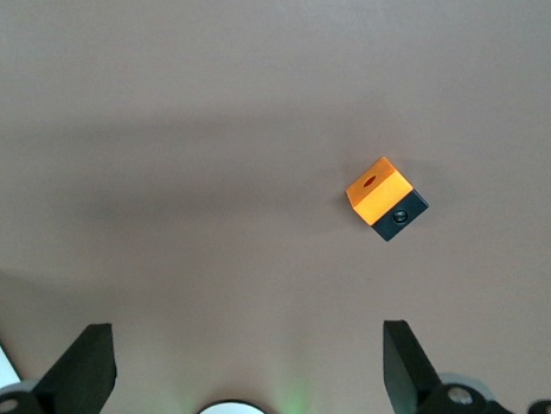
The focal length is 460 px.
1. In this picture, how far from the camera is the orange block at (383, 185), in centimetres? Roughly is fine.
56
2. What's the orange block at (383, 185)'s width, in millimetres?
71
